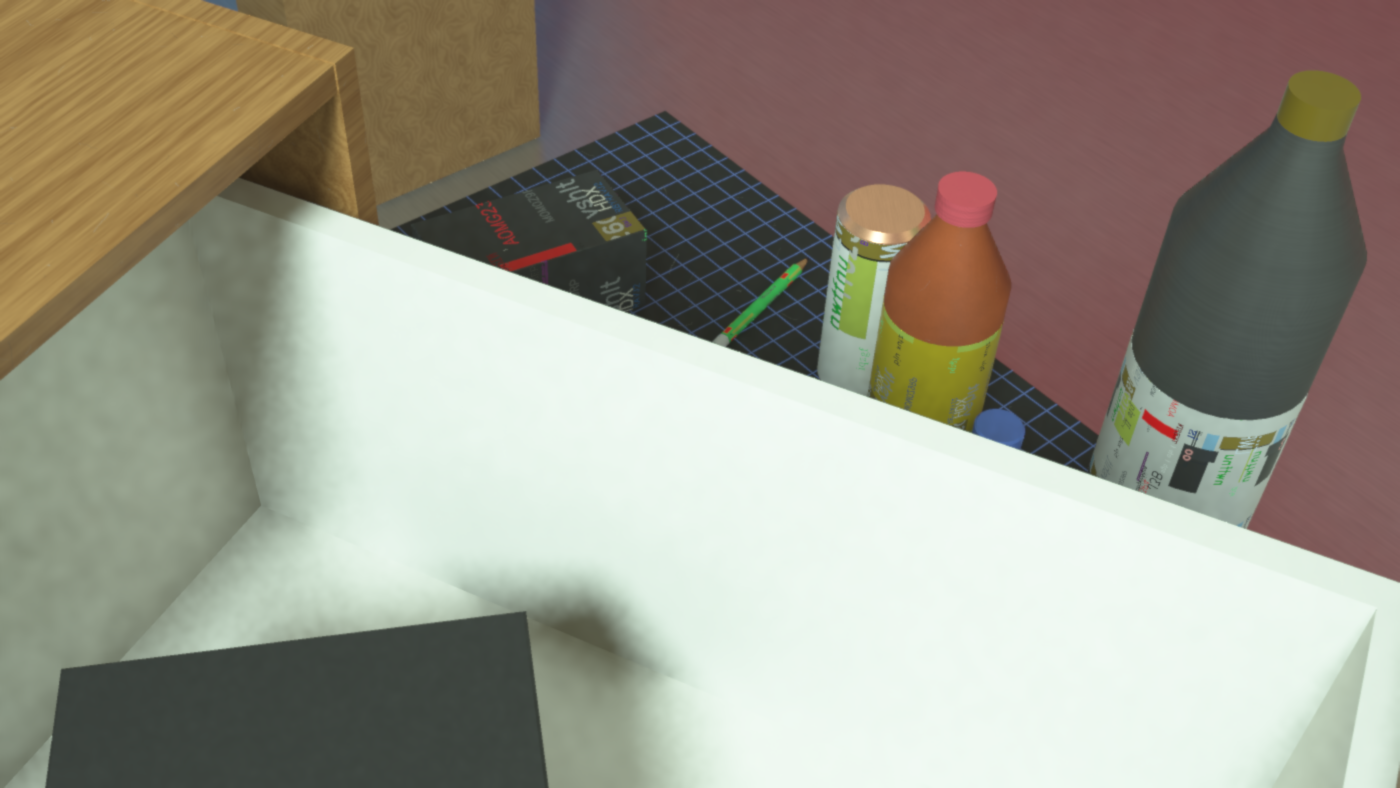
> Report the depth value at the pen seen at x=760, y=304.
[A] 98.8 cm [B] 197.6 cm [C] 24.7 cm [D] 49.4 cm
A
> Where along the depth axis is the can seen at x=863, y=278, counting from the camera?
[A] 41.1 cm [B] 86.4 cm
B
> Depth-wise, the spot at pixel x=653, y=770 or the bottle seen at x=1240, y=312: which comes first?
[A] the spot at pixel x=653, y=770 [B] the bottle seen at x=1240, y=312
A
> Next: the spot at pixel x=105, y=691 or the spot at pixel x=628, y=25, which is closer to the camera?
[A] the spot at pixel x=105, y=691 [B] the spot at pixel x=628, y=25
A
